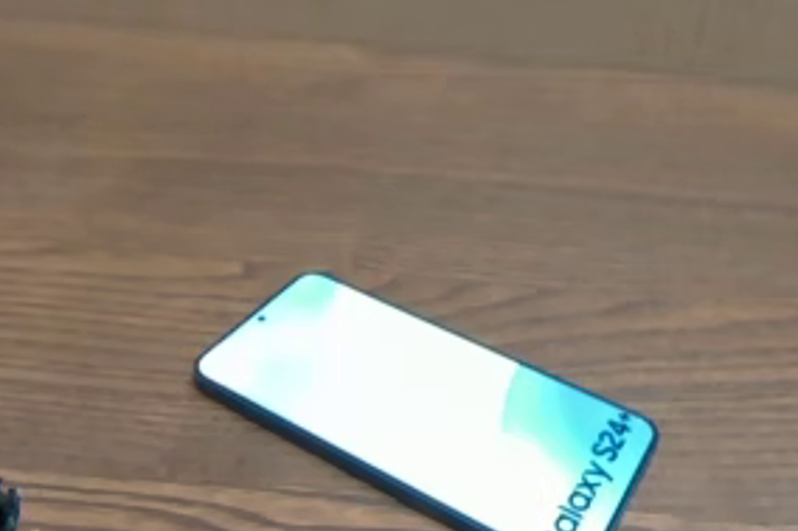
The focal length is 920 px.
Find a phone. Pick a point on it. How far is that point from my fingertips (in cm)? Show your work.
Where the fingertips would meet: pixel (440, 499), depth ≈ 9.5 cm
Phone: pixel (507, 450), depth ≈ 30.7 cm
Ahead = object depth − fingertip depth = 30.7 − 9.5 = 21.2 cm
Right of the fingertips ≈ 2.0 cm
Down from the fingertips ≈ 5.9 cm
Straight-line distance = √(ahead² + right² + down²) = √(21.2² + 2.0² + 5.9²) = 22.1 cm
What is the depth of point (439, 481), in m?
0.295
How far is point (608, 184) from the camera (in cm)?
48.7
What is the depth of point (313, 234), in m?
0.425
